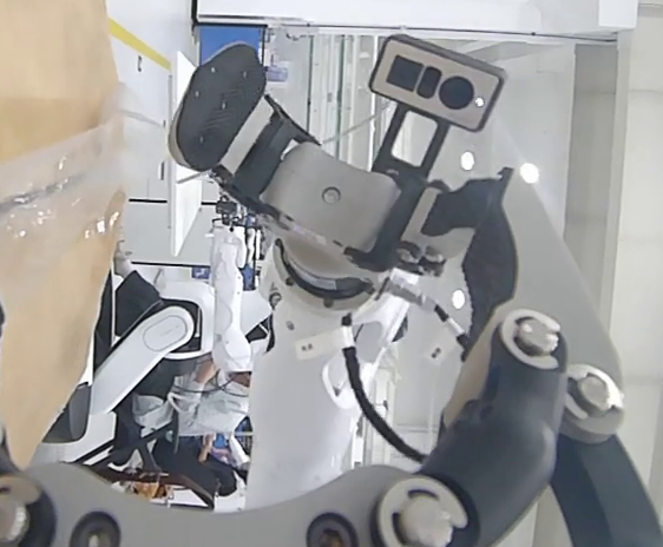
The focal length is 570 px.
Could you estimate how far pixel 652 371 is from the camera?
5.307 metres

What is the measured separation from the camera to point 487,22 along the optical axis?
517.0 centimetres

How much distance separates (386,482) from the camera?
71 millimetres

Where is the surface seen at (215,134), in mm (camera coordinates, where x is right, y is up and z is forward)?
(-49, 60, 240)

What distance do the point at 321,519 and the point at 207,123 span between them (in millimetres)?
196

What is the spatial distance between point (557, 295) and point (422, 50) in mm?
233

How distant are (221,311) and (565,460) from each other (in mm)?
1814

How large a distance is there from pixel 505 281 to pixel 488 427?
3.4 centimetres

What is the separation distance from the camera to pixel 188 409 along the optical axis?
2.400m

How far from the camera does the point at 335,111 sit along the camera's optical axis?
639.0 cm

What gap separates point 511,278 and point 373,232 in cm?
16.2

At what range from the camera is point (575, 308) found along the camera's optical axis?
3.83 inches

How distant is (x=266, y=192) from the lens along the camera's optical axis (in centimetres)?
27.0

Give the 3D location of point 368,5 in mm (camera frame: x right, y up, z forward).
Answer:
(407, 2522, 5153)

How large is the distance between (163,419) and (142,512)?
2.480 m

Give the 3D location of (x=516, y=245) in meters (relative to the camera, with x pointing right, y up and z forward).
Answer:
(0.032, 0.005, 0.108)

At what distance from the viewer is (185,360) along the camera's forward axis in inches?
86.09

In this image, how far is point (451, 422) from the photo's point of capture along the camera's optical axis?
8.2cm
